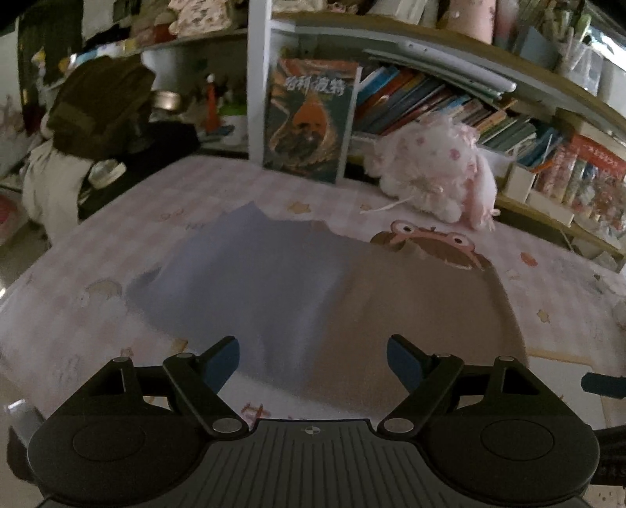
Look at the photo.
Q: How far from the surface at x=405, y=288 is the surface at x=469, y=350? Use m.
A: A straight line from the surface at x=469, y=350 to the surface at x=405, y=288 would be 0.100 m long.
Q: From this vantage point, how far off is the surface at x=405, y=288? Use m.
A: Along the camera's viewing axis, the surface at x=405, y=288 is 0.315 m out.
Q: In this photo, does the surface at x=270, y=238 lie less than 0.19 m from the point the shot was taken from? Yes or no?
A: no
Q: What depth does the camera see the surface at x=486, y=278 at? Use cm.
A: Along the camera's viewing axis, the surface at x=486, y=278 is 33.5 cm out.
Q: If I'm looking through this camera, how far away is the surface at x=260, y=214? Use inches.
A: The surface at x=260, y=214 sits 15.4 in from the camera.
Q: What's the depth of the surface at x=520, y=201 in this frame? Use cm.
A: From the lens, the surface at x=520, y=201 is about 48.1 cm away.
